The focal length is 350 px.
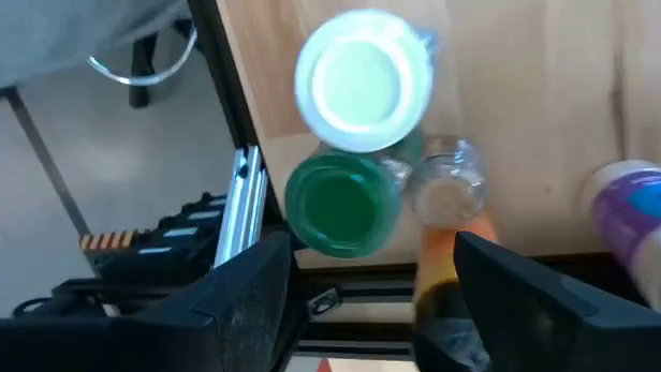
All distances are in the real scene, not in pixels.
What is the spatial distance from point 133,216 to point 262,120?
131.4 cm

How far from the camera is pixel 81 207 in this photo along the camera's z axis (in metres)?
1.412

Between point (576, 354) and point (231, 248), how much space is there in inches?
8.02

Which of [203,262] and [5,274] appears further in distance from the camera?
[5,274]

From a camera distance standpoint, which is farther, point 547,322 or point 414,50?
point 414,50

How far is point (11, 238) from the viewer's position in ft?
4.886

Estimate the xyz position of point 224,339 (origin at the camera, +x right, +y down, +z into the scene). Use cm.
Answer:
(-1.9, 2.8, 6.3)

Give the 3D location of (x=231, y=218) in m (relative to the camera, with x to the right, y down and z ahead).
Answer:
(-0.067, 0.022, 0.237)

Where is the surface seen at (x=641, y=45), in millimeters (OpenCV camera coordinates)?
(158, -72, 171)

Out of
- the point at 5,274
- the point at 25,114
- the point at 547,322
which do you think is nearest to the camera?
the point at 547,322

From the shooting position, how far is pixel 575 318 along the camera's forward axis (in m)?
0.057

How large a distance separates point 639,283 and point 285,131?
0.214 metres

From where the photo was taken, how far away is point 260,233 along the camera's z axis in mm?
249

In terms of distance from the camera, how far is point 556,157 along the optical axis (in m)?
0.202

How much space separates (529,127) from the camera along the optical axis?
0.657 ft

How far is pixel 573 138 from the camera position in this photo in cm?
19.5

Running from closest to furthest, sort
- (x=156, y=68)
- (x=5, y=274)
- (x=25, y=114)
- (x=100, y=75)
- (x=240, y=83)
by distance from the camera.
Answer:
(x=240, y=83)
(x=156, y=68)
(x=100, y=75)
(x=25, y=114)
(x=5, y=274)

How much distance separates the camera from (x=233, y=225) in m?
0.235

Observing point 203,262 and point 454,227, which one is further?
point 203,262

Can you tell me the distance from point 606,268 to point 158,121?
4.008 ft

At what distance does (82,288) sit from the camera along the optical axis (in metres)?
0.376

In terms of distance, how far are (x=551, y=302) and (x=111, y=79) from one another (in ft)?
4.493

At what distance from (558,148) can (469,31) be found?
86mm
